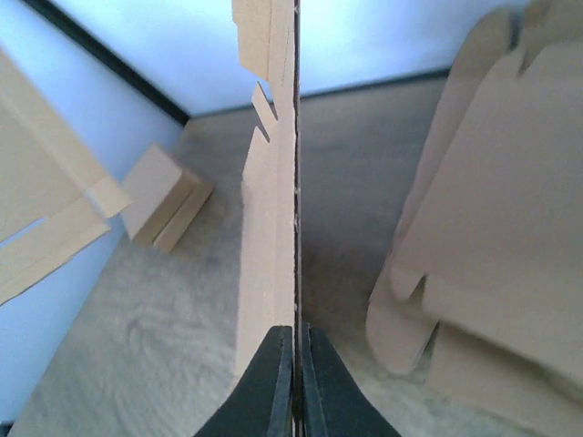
Depth to the spot at column 537, row 280, please.
1. 22.5 centimeters 2. 10.3 centimeters
1. 22.5 centimeters

is the spot at column 560, row 421 nearer to camera compared to the spot at column 174, row 35
1. No 2. Yes
2. Yes

does the spot at column 155, row 62 sit closer to the lens than the spot at column 145, row 308 does
1. No 2. Yes
1. No

Give me the depth of the spot at column 57, row 164.
1. 65.9 centimeters 2. 31.2 centimeters 3. 139.2 centimeters
2. 31.2 centimeters

distance camera the spot at column 67, row 417
1. 11.7 centimeters 2. 25.3 centimeters 3. 54.7 centimeters
3. 54.7 centimeters

What's the 3D distance the spot at column 57, row 164 to the spot at column 67, row 417?
1. 4.3 centimeters 2. 45.0 centimeters 3. 9.4 centimeters 4. 20.5 centimeters
2. 45.0 centimeters

